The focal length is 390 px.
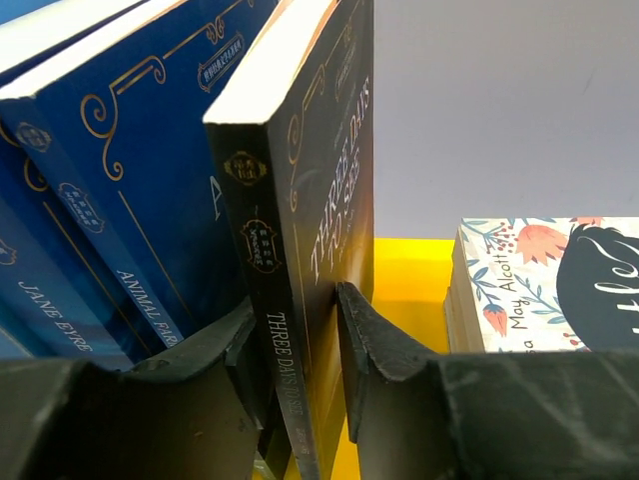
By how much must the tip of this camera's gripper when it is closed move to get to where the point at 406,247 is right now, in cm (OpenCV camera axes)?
(7.6, -1.5, 17.4)

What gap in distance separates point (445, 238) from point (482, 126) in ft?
0.568

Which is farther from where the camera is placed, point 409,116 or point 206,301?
point 409,116

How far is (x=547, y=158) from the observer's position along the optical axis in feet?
1.545

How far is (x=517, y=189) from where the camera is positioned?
505 mm

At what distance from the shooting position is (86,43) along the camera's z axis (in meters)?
0.083

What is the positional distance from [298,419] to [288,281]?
0.200 feet

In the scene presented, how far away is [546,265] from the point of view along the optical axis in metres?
0.202

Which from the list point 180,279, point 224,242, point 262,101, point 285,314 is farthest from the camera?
point 224,242

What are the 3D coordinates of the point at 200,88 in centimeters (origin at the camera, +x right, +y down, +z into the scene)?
(-3.6, -4.6, 11.4)

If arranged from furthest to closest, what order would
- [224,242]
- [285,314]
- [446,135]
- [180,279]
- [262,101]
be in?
1. [446,135]
2. [224,242]
3. [180,279]
4. [285,314]
5. [262,101]

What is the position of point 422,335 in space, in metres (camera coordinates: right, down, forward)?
(0.068, 0.061, 0.264)

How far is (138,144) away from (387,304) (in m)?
0.226

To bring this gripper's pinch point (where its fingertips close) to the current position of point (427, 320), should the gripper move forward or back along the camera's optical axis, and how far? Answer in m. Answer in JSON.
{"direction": "forward", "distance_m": 0.122}

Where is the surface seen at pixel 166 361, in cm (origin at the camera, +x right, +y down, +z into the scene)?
(-3.0, 2.2, 7.5)

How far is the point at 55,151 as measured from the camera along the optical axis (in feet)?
0.233

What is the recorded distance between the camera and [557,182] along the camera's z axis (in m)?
0.492

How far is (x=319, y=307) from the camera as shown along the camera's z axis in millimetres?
111

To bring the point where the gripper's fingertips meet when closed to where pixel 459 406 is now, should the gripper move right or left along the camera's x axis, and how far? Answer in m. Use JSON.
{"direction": "right", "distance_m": 0.017}

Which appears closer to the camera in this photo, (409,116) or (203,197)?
(203,197)

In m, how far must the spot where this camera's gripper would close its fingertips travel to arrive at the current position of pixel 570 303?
0.131

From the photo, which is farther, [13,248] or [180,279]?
[180,279]

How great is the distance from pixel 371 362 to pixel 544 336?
139mm

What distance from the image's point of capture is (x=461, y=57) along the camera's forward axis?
1.324ft

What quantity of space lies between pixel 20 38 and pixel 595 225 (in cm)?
25.6

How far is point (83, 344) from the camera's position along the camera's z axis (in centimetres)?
10.7

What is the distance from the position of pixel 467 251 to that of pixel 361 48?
0.121 meters
